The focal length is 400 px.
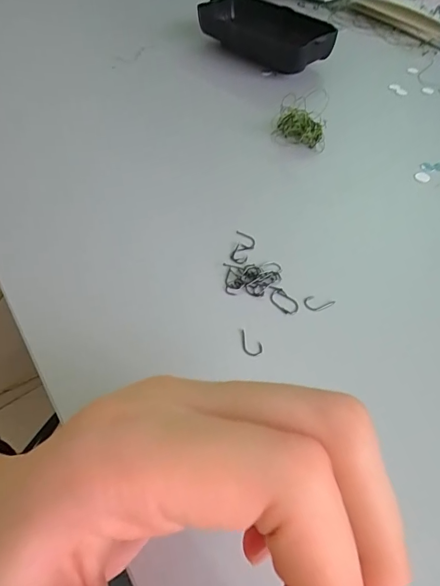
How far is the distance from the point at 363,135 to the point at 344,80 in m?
0.042

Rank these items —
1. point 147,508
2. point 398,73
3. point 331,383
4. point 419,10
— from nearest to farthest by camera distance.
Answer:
point 147,508, point 398,73, point 419,10, point 331,383

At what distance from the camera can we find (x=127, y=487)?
0.067 m

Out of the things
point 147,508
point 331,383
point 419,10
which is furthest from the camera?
point 331,383

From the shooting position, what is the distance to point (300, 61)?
0.926 feet

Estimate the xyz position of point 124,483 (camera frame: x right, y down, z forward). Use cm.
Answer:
(-1.6, 3.2, 6.7)

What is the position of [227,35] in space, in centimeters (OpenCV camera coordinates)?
(0.6, -21.4, 32.8)

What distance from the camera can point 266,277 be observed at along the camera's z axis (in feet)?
0.604

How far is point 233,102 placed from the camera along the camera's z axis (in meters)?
0.335

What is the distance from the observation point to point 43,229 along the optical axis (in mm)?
774

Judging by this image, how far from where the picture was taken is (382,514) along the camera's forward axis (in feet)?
0.240

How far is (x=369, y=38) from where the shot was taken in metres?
0.330

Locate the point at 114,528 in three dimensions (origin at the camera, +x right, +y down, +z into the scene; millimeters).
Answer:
(-18, 40, 69)

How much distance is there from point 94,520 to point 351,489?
45 millimetres

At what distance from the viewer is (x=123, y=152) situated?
550 millimetres

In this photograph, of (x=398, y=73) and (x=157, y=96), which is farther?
(x=157, y=96)

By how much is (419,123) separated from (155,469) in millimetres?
317

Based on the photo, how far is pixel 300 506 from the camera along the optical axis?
0.214ft

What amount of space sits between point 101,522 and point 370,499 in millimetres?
47

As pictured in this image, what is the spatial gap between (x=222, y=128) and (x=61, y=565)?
0.361 meters

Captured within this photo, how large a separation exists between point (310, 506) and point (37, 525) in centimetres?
4.6

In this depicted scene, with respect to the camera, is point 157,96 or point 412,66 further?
point 157,96
